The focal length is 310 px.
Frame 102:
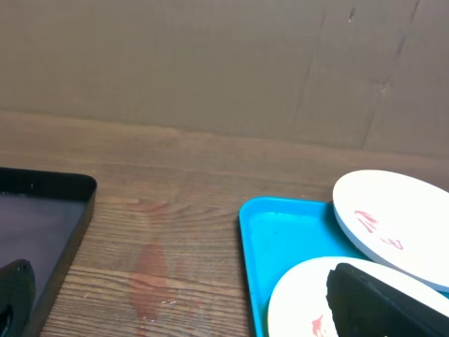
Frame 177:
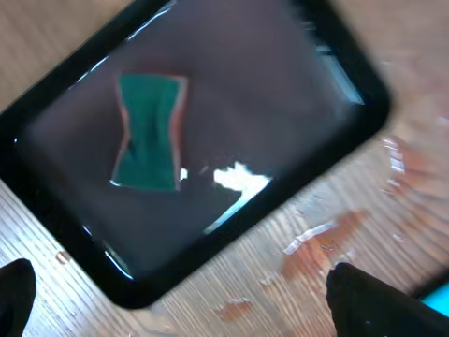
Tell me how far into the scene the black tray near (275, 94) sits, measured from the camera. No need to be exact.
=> 0.26 m
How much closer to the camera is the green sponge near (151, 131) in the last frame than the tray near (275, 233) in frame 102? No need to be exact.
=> 0.13 m
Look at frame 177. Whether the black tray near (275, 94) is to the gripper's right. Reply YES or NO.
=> YES
